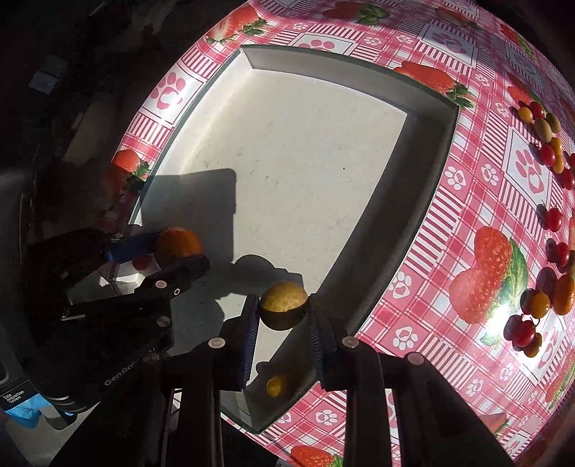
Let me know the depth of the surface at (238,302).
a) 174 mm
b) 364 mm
a

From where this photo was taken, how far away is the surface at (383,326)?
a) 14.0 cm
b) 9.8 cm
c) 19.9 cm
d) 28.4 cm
a

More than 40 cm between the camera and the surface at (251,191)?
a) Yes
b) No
b

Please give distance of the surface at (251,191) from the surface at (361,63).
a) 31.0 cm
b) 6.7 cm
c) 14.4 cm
c

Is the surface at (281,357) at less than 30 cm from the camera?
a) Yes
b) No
a

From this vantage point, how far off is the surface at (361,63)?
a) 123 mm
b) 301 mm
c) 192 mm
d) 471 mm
a

